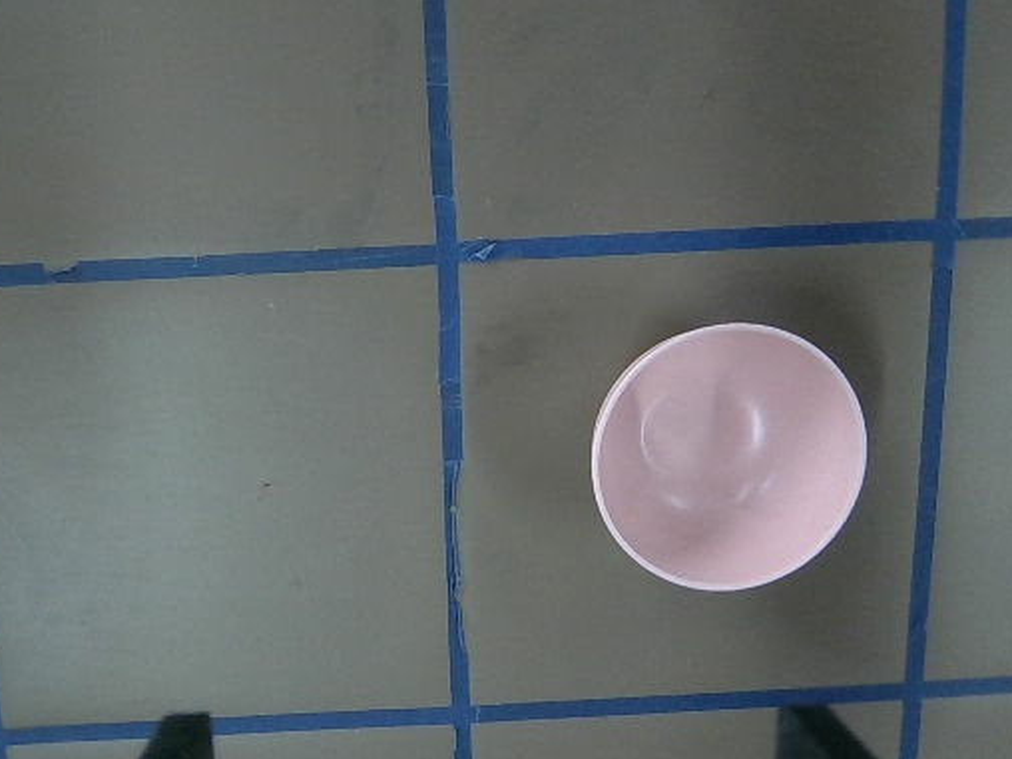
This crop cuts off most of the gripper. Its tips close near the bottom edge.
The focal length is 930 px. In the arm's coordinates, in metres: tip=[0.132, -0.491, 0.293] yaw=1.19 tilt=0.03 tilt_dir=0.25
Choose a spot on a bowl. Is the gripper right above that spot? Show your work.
Bowl: at (730, 457)
Spot straight below the gripper: (438, 438)
Gap right in the picture ≈ 0.142 m
Gap up in the picture ≈ -0.013 m
Picture right, in the arm's axes = (cos(yaw), sin(yaw)) = (cos(1.19), sin(1.19)) = (0.372, 0.928)
Picture up, in the arm's axes = (-sin(yaw), cos(yaw)) = (-0.928, 0.372)
Move = gap right · picture right + gap up · picture up = 0.142 · (0.372, 0.928) + (-0.013) · (-0.928, 0.372) = (0.065, 0.127) m
New position = tip + move = (0.132, -0.491) + (0.065, 0.127) = (0.197, -0.364) m
Length of the move = √(0.065² + 0.127²) = 0.143 m
Lined up (within 0.02 m)? 0.143 ≥ 0.02, so no
